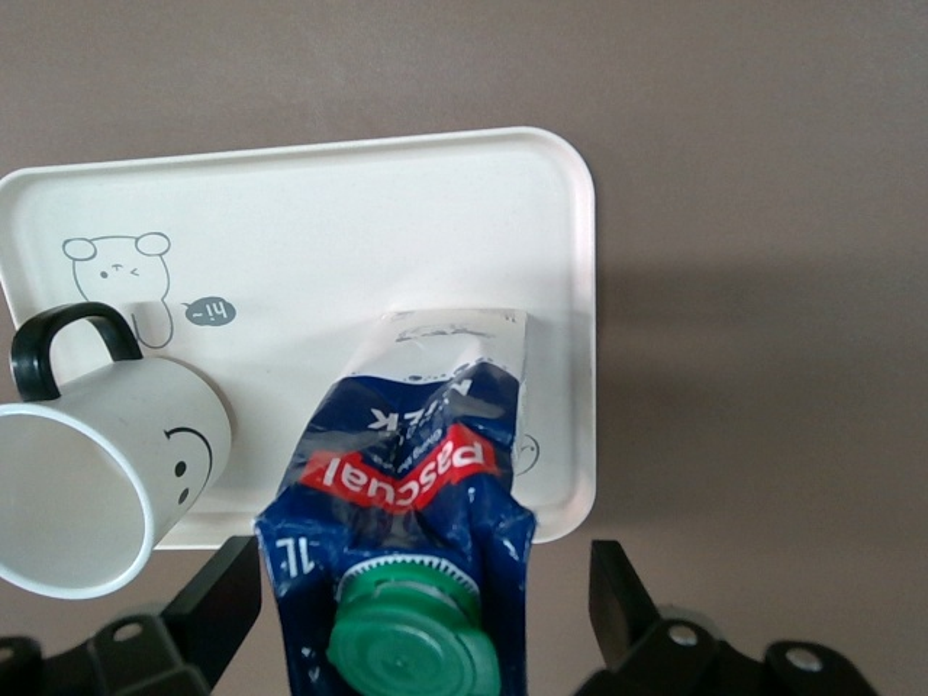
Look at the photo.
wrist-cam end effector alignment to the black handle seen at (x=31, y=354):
Left by 17.1 cm, up by 5.0 cm
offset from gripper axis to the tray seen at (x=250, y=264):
Left by 10.1 cm, up by 8.9 cm
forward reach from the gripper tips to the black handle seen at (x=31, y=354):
7.6 cm
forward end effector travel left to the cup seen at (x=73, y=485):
12.6 cm
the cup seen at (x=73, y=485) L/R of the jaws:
Left
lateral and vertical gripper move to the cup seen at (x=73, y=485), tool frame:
Left by 19.4 cm, down by 2.5 cm
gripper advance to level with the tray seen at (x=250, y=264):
13.9 cm
